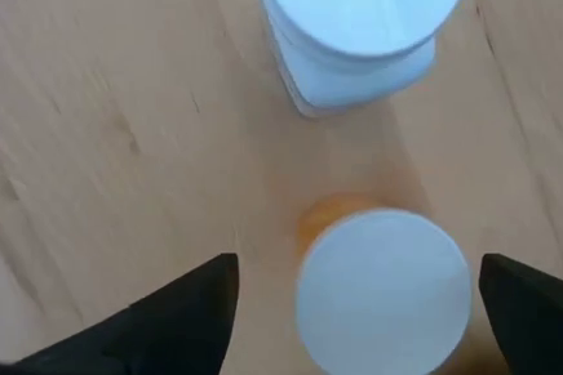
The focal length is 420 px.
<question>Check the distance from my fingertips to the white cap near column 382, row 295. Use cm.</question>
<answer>About 1.4 centimeters</answer>
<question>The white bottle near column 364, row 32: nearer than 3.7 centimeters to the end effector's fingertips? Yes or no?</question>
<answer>No</answer>
